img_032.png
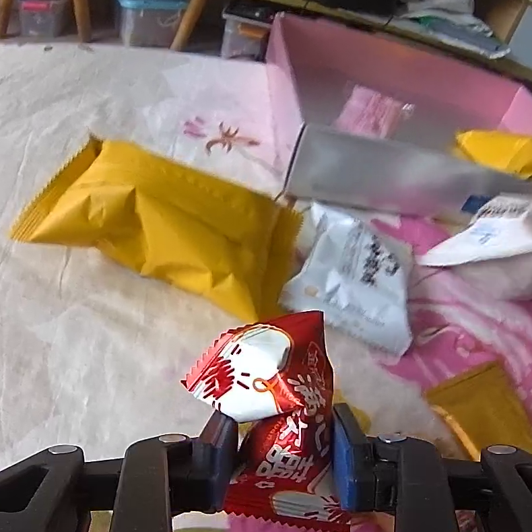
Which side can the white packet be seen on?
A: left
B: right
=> B: right
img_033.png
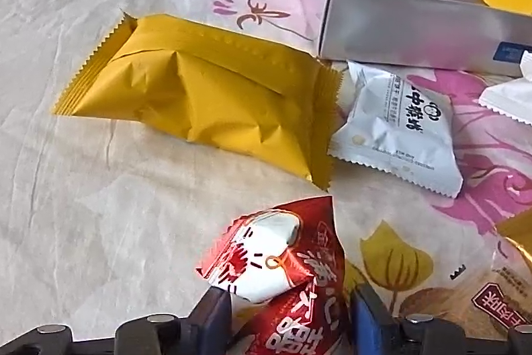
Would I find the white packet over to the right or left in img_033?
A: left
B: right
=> B: right
